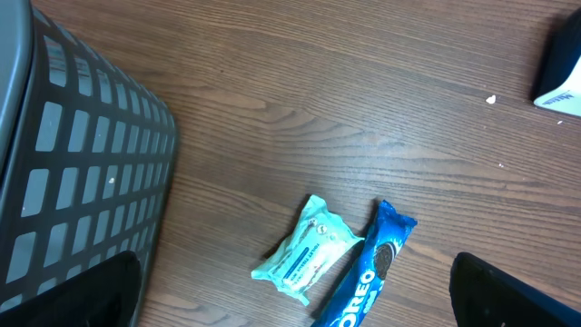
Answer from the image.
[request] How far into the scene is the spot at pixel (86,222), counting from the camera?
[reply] 21.5 cm or so.
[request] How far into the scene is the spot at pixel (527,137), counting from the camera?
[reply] 37.8 cm or so.
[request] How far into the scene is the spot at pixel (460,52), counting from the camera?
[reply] 38.1 cm or so.
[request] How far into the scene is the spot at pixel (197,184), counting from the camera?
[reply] 39.5 cm or so.
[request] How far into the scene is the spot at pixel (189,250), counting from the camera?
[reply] 39.7 cm or so.
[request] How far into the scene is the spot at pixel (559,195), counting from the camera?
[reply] 37.8 cm or so.
